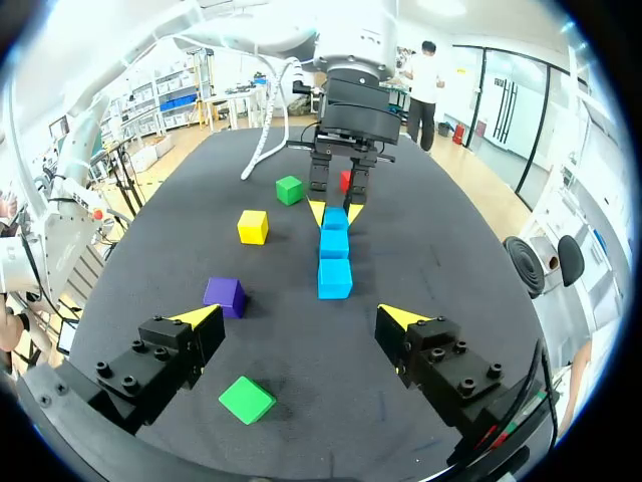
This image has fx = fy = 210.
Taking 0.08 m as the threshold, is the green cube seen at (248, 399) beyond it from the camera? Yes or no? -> yes
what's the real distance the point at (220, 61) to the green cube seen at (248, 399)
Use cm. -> They're about 464.6 cm apart.
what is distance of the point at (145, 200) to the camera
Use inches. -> That's 65.0 in.
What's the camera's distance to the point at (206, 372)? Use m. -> Roughly 0.148 m.
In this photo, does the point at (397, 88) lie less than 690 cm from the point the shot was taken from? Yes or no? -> yes
